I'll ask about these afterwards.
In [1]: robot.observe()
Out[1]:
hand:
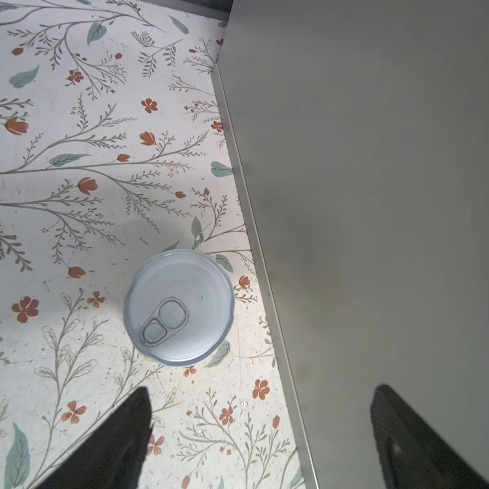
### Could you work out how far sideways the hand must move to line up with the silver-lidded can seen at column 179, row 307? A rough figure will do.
left: 5 cm

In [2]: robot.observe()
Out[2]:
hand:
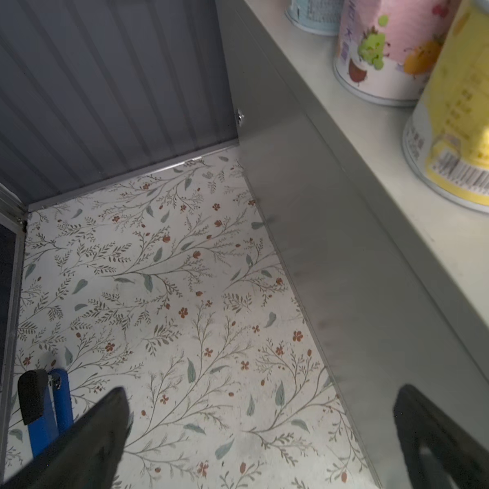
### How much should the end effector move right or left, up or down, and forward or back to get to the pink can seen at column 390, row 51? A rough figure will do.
right: 7 cm, up: 11 cm, forward: 10 cm

